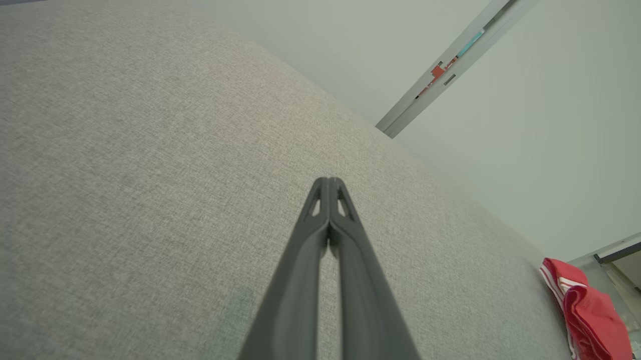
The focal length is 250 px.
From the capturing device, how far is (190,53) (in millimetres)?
276

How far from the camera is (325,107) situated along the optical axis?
375mm

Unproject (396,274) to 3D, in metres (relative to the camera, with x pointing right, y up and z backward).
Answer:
(0.073, -0.099, -0.231)

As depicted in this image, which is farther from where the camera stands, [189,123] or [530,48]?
[530,48]

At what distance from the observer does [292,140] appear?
10.61 inches

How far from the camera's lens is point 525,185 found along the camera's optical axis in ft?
2.630

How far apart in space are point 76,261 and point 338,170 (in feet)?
0.734

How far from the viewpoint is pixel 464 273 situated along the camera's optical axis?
0.293m

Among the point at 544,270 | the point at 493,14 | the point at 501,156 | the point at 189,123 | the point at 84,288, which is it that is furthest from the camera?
the point at 501,156

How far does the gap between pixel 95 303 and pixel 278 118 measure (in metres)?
0.220

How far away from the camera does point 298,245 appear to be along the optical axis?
2.66 inches

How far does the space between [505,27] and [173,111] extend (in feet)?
2.400

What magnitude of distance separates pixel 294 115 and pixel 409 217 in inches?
7.52

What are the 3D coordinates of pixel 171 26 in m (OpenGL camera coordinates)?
(-0.187, 0.181, -0.296)

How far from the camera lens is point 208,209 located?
0.174m

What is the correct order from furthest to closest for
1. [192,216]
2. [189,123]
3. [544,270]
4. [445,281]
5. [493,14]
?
[493,14] → [544,270] → [445,281] → [189,123] → [192,216]

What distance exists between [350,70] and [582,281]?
26.38 inches

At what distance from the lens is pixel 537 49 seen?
575 millimetres

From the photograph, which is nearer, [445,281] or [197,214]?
[197,214]

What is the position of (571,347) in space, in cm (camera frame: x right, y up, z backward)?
(38.0, -26.8, -33.7)

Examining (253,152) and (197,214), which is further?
(253,152)

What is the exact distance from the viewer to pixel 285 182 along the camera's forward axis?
226 millimetres

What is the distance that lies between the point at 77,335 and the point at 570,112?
3.288 feet
